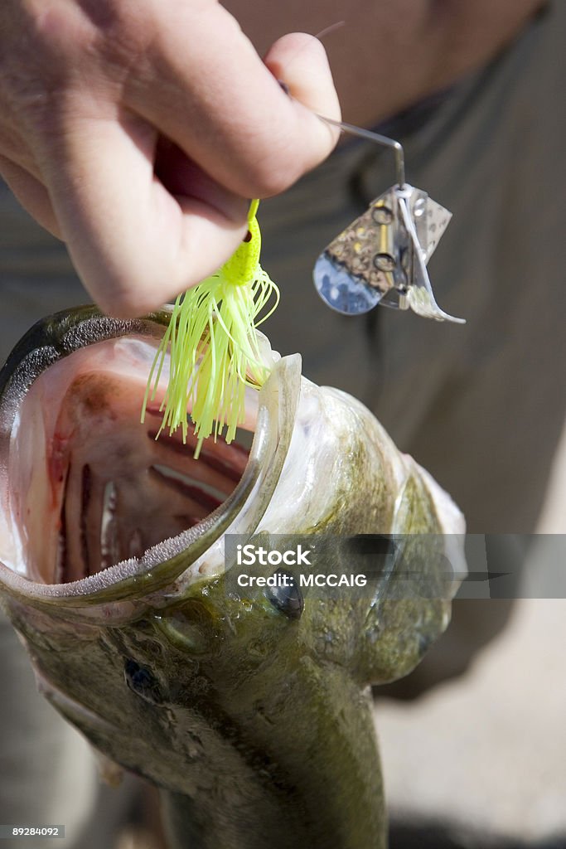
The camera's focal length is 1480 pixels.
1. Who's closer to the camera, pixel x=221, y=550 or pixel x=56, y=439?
Pixel x=221, y=550.
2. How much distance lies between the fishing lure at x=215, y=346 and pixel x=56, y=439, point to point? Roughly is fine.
Approx. 7 cm.
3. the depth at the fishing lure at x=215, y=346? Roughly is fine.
Approx. 40 cm.
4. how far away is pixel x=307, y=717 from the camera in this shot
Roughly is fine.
Approx. 43 cm.
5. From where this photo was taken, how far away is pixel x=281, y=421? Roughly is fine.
Approx. 39 cm.
